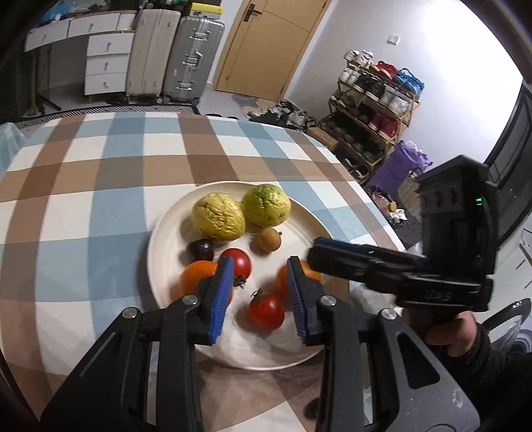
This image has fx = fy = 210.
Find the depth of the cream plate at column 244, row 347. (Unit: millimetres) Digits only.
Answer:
137
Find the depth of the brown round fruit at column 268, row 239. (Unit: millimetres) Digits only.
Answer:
203
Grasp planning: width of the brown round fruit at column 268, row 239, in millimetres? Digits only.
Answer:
24
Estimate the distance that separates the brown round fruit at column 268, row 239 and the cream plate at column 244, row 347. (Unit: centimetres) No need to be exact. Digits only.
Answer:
11
